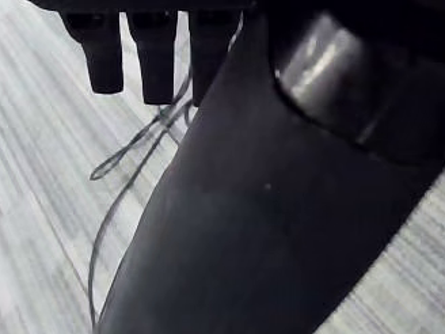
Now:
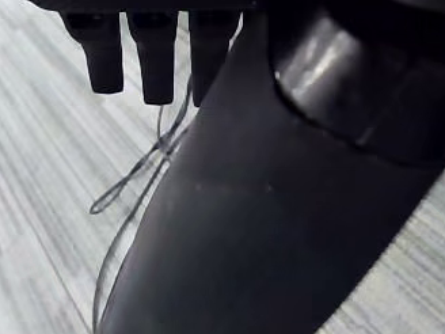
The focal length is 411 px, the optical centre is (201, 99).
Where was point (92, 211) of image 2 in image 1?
[92, 177]
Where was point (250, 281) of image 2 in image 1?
on the gripper
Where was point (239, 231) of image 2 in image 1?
on the gripper
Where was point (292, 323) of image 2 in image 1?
on the gripper
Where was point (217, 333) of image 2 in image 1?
on the gripper
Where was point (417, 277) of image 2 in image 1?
[400, 250]
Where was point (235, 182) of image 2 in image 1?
on the gripper
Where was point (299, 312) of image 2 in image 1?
on the gripper
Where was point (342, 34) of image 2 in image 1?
on the gripper
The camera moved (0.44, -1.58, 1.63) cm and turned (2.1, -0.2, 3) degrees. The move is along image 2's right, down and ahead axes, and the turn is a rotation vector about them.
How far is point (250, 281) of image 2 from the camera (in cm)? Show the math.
In image 1: it moves with the camera, so can't triangulate
Depth by eye: about 7.5 cm
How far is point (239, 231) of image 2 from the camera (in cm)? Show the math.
In image 1: it moves with the camera, so can't triangulate
Depth by eye: about 7.1 cm
